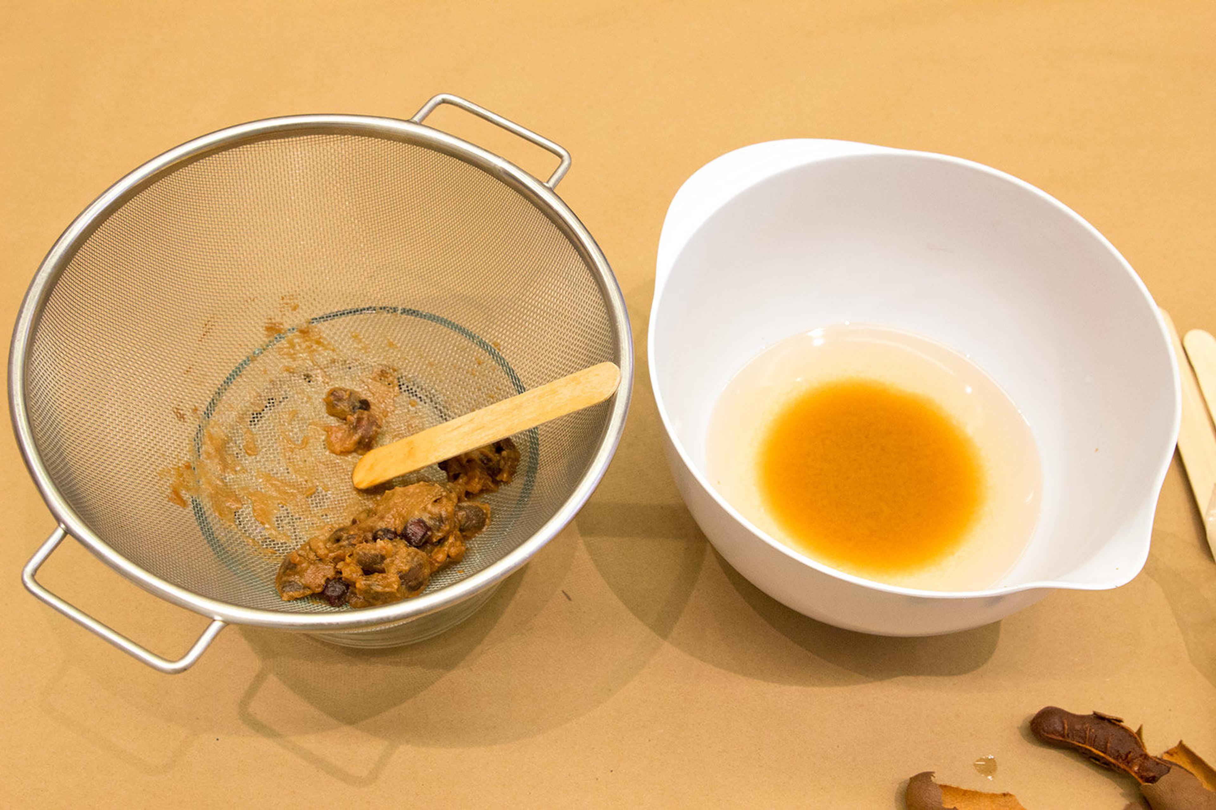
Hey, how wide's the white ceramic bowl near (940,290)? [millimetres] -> Roughly 236 millimetres.
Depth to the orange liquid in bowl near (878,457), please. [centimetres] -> Roughly 61.2 centimetres.
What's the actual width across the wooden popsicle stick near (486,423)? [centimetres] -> Roughly 1.5 centimetres.
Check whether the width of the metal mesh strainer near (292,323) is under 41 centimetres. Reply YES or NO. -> YES.
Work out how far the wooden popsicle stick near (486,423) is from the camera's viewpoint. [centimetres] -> Roughly 53.4 centimetres.
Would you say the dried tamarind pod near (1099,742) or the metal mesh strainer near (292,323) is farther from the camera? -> The metal mesh strainer.
